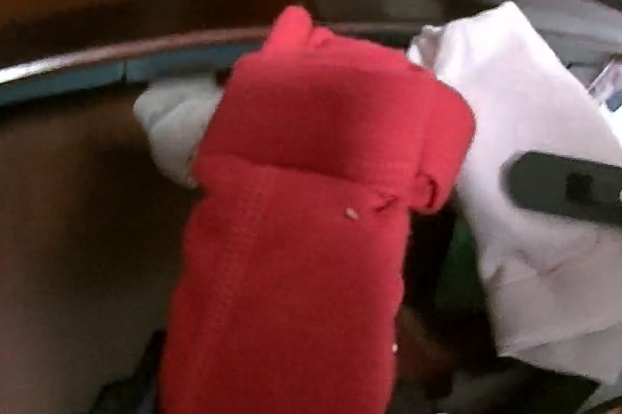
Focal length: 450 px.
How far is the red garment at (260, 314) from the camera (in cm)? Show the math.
Actual size ~ 4.6 cm
Edges: (175, 290), (393, 353)
Size in the image = sqrt((393 - 175)**2 + (353 - 290)**2) = 227 px
Depth = focal length * actual size / size in the image = 450 * 4.6 / 227 = 9.1 cm
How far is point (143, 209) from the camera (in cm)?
27.5
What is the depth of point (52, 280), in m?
0.24
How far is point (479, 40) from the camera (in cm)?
16.1
